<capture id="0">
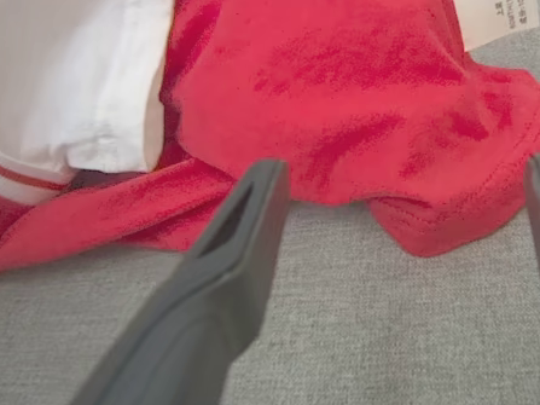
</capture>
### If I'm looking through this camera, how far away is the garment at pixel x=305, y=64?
Somewhere near 0.21 m.

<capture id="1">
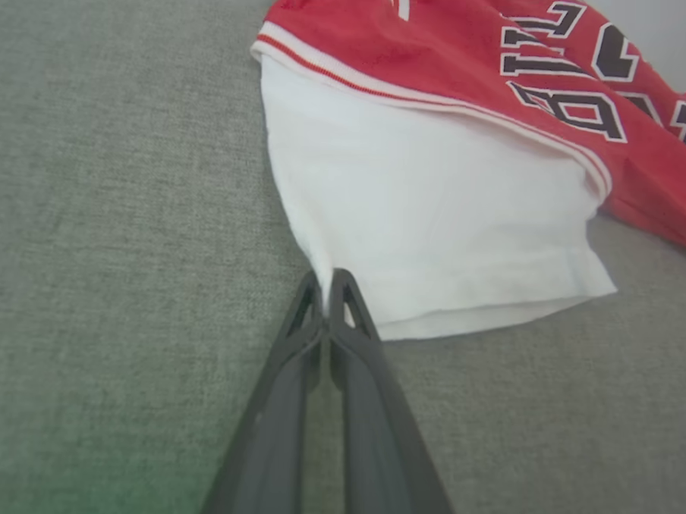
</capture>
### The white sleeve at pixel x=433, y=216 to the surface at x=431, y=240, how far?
Looks like 0.01 m.

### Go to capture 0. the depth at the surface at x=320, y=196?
About 0.21 m from the camera.

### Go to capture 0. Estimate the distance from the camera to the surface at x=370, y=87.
Looks like 0.20 m.

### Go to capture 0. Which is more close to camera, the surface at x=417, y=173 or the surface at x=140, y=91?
The surface at x=417, y=173.

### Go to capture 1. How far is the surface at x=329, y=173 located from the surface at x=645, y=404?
roughly 0.15 m

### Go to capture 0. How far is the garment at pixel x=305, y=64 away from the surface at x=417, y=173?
About 0.06 m, straight-line.

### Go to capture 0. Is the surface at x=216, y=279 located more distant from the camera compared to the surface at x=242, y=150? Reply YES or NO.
NO

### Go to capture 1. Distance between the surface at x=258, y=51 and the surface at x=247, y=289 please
roughly 0.10 m

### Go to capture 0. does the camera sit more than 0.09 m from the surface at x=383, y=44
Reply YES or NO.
YES

